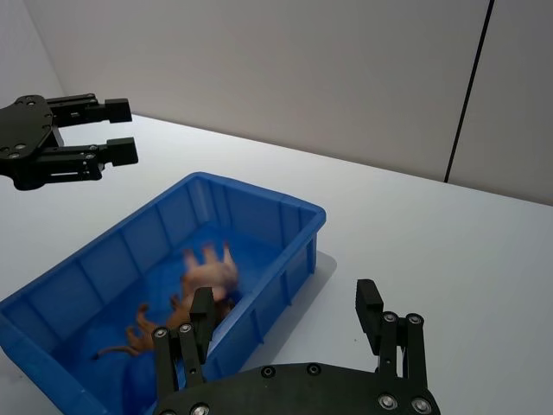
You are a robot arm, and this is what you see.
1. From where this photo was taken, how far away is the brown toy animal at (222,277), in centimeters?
31.4 centimeters
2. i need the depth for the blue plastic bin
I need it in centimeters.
29.5 centimeters
